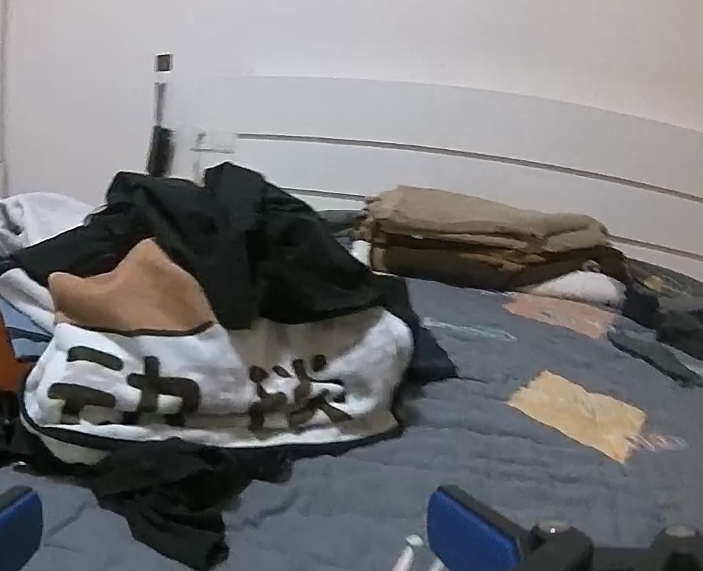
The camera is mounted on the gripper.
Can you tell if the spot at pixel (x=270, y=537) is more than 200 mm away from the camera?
yes
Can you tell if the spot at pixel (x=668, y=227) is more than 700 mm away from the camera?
yes
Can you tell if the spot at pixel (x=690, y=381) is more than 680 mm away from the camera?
yes
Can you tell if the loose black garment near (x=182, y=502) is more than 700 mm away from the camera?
no
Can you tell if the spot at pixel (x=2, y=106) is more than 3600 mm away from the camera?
no
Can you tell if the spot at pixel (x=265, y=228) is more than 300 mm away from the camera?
yes
